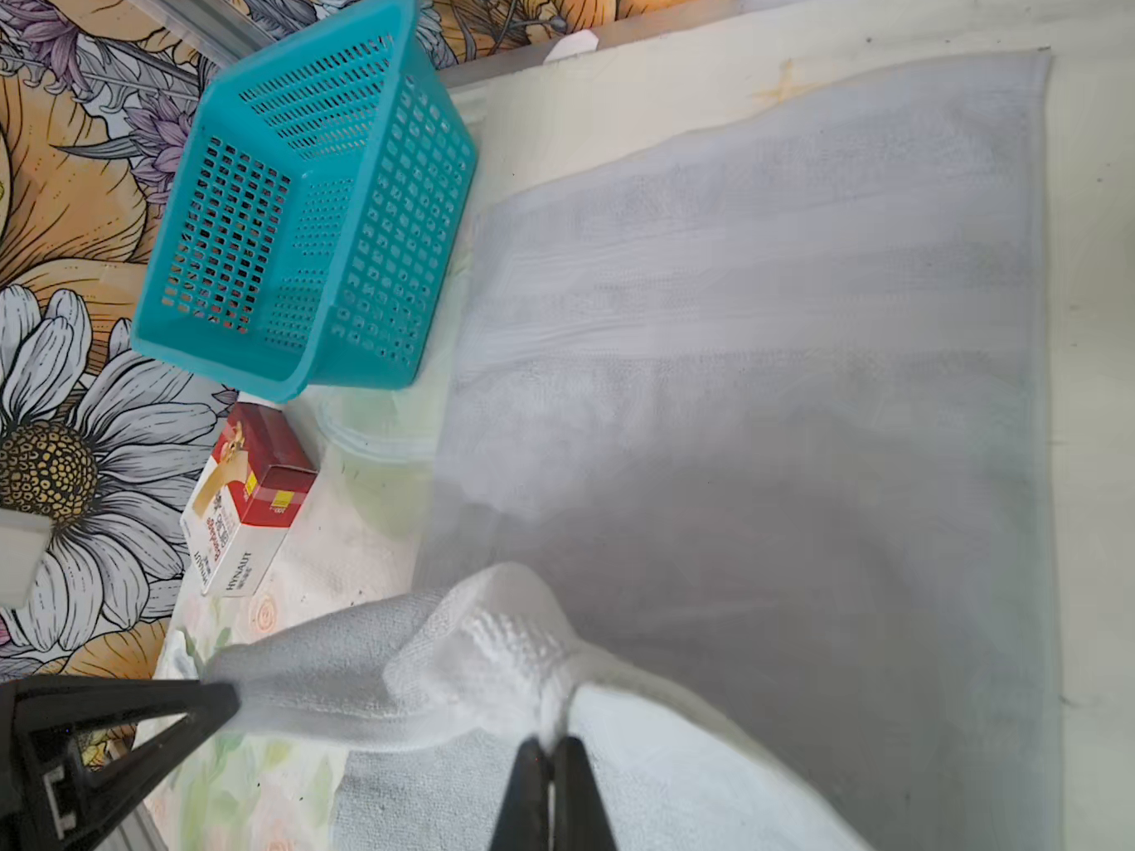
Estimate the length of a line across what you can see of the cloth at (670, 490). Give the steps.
Real size ≈ 32.8 cm
Opposite edges: (434, 494), (1046, 485)
Apparent size = √((1046 - 434)² + (494 - 485)²) = 612 px
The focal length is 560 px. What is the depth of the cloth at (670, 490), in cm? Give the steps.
Depth = focal length × real size / apparent size = 560 × 32.8 / 612 = 30.0 cm
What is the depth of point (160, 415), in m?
0.608
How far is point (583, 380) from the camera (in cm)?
34.3
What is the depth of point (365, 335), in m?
0.378
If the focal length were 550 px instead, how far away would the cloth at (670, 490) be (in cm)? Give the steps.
Depth = focal length × real size / apparent size = 550 × 32.8 / 612 = 29.5 cm
